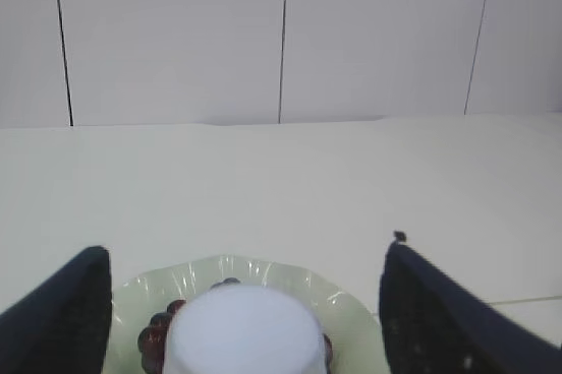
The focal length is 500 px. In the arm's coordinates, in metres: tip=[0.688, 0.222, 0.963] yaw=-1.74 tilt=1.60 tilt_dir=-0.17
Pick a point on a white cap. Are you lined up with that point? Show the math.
White cap: pixel (244, 345)
Spot straight below the gripper: (244, 320)
Gap right in the image: about 0.000 m
Gap up in the image: about -0.008 m
Image right, in the arm's axes = (cos(yaw), sin(yaw)) = (cos(-1.74), sin(-1.74)) = (-0.168, -0.986)
Image up, in the arm's axes = (-sin(yaw), cos(yaw)) = (0.986, -0.168)
Move = gap right * image right + gap up * image up = 0.000 * (-0.168, -0.986) + (-0.008) * (0.986, -0.168) = (-0.008, 0.001) m
New position = tip + move = (0.688, 0.222) + (-0.008, 0.001) = (0.680, 0.223) m
Length of the move = sqrt((-0.008)^2 + 0.001^2) = 0.008 m
Lined up (within 0.02 m)? 0.008 < 0.02, so yes
